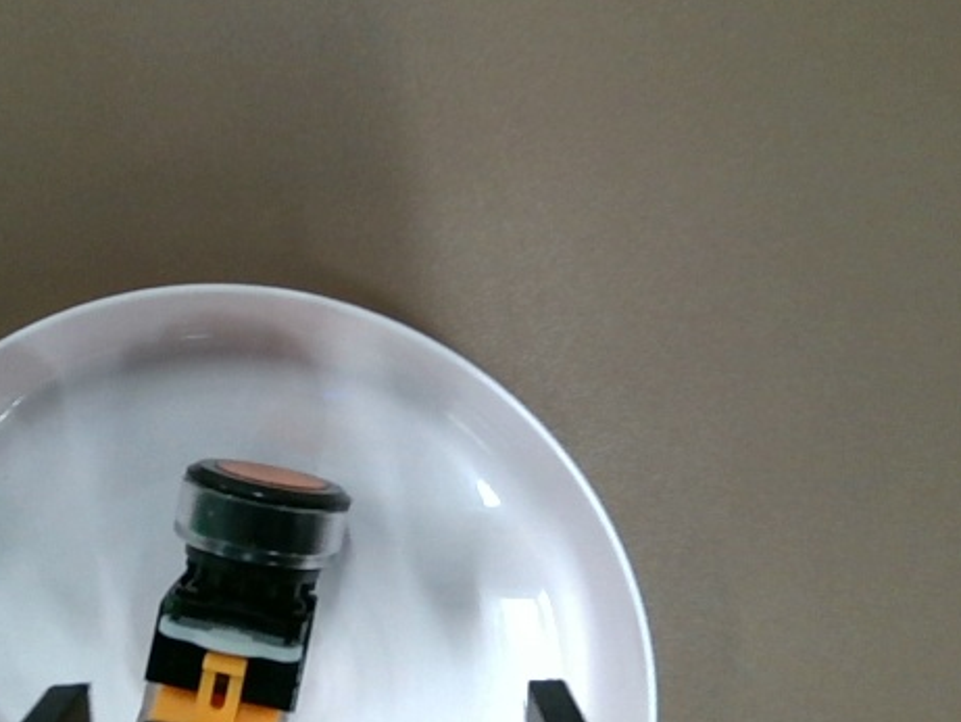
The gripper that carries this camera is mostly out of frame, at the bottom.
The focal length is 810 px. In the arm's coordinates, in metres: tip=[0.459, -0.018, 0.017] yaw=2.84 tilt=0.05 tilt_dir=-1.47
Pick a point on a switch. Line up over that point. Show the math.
Switch: pixel (238, 635)
Spot straight below the gripper: (314, 666)
Gap right in the picture ~ -0.011 m
Gap up in the picture ~ 0.019 m
Picture right, in the arm's axes = (cos(yaw), sin(yaw)) = (cos(2.84), sin(2.84)) = (-0.955, 0.297)
Picture up, in the arm's axes = (-sin(yaw), cos(yaw)) = (-0.297, -0.955)
Move = gap right * picture right + gap up * picture up = -0.011 * (-0.955, 0.297) + 0.019 * (-0.297, -0.955) = (0.005, -0.021) m
Target = tip + move = (0.459, -0.018) + (0.005, -0.021) = (0.464, -0.039) m
Distance to move = sqrt(0.005**2 + (-0.021)**2) = 0.022 m
Lined up already (within 0.02 m)? 0.022 >= 0.02, so no
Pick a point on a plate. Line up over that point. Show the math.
Plate: pixel (493, 574)
Spot straight below the gripper: (314, 666)
Gap right in the picture ~ 0.041 m
Gap up in the picture ~ 0.021 m
Picture right, in the arm's axes = (cos(yaw), sin(yaw)) = (cos(2.84), sin(2.84)) = (-0.955, 0.297)
Picture up, in the arm's axes = (-sin(yaw), cos(yaw)) = (-0.297, -0.955)
Move = gap right * picture right + gap up * picture up = 0.041 * (-0.955, 0.297) + 0.021 * (-0.297, -0.955) = (-0.045, -0.008) m
Target = tip + move = (0.459, -0.018) + (-0.045, -0.008) = (0.414, -0.026) m
Distance to move = sqrt((-0.045)**2 + (-0.008)**2) = 0.046 m
Lined up already (within 0.02 m)? 0.046 >= 0.02, so no
